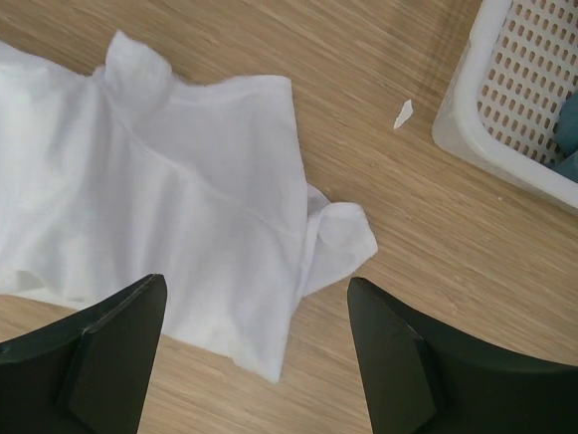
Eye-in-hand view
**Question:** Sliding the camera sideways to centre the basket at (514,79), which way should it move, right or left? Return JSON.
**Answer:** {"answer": "right"}

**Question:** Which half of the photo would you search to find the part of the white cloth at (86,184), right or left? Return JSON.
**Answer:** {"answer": "left"}

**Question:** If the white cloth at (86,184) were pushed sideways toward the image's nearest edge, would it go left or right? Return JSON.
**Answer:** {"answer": "left"}

